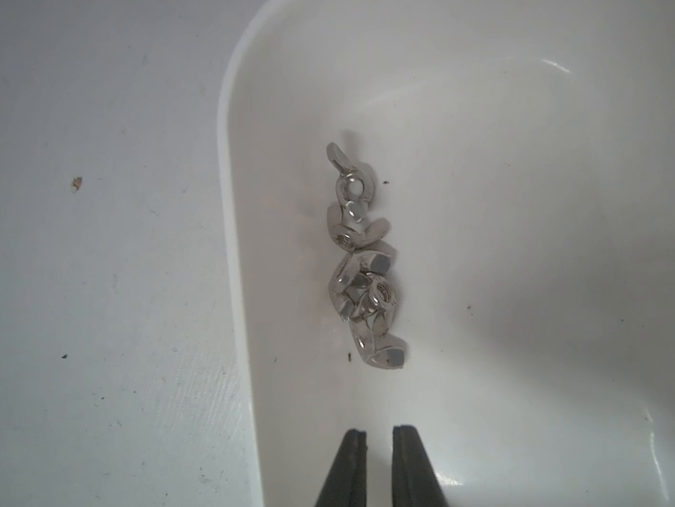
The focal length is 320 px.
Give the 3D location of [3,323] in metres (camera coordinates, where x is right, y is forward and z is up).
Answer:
(-0.251, 0.246, -0.049)

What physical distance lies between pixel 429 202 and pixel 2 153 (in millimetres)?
329

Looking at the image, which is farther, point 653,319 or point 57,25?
point 57,25

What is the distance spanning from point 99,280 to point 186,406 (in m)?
0.102

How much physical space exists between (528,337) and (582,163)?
76 millimetres

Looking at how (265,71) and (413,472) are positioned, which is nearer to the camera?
(413,472)

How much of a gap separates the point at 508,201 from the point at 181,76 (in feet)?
0.696

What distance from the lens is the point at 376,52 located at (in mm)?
140

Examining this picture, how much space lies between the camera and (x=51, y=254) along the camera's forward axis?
0.236 metres

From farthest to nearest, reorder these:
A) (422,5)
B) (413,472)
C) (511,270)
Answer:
(511,270) > (422,5) > (413,472)

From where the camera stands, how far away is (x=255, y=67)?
0.388ft

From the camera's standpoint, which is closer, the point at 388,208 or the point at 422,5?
the point at 422,5

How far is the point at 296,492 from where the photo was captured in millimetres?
122

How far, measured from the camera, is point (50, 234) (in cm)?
23.8

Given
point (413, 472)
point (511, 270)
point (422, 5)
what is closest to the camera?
point (413, 472)

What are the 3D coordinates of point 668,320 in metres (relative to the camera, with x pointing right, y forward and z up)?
(0.137, 0.128, -0.025)

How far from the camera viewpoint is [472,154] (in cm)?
15.4

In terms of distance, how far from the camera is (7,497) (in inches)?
9.21

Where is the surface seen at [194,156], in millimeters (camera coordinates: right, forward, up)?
(-90, 206, 57)

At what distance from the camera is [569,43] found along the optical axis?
0.463 ft

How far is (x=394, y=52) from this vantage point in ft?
0.470

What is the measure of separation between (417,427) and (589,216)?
0.393ft

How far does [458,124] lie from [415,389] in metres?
0.123
